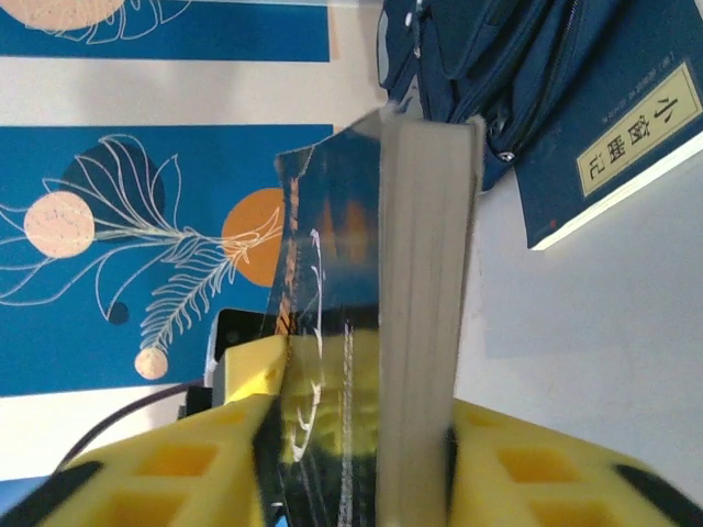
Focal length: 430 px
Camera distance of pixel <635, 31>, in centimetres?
It's roughly 25.0 centimetres from the lens.
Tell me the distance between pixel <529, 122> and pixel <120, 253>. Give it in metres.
Just about 0.610 metres.
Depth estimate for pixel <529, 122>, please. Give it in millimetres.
It's 327 millimetres away.
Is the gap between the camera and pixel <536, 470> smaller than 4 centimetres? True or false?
False
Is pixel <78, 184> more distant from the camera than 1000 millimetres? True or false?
False
